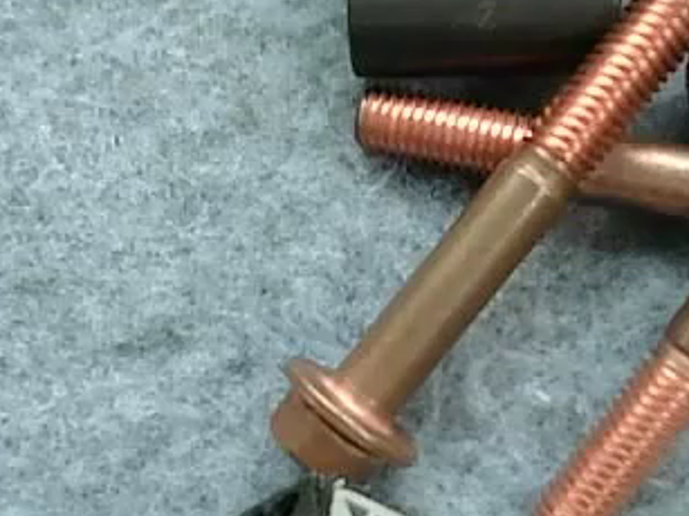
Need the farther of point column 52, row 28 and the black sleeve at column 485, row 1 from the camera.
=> Point column 52, row 28.
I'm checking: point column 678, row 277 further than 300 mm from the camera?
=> No.
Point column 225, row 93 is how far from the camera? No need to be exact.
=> 15 cm.
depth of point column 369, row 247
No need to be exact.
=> 14 cm.
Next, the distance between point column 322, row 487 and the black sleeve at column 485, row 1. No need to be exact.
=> 6 cm.
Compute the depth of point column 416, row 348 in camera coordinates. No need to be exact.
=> 13 cm.
